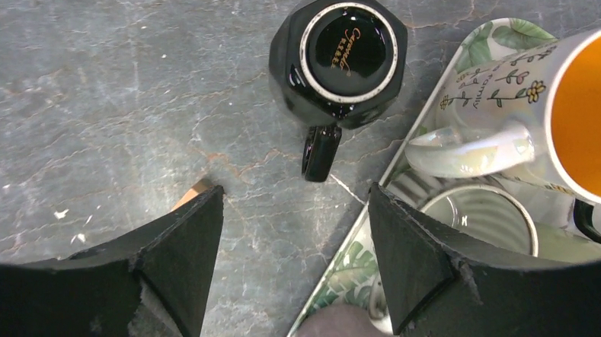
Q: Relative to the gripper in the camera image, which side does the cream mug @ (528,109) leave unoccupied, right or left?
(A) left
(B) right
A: A
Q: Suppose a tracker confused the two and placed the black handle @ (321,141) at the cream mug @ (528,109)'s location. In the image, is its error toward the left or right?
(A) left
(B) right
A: B
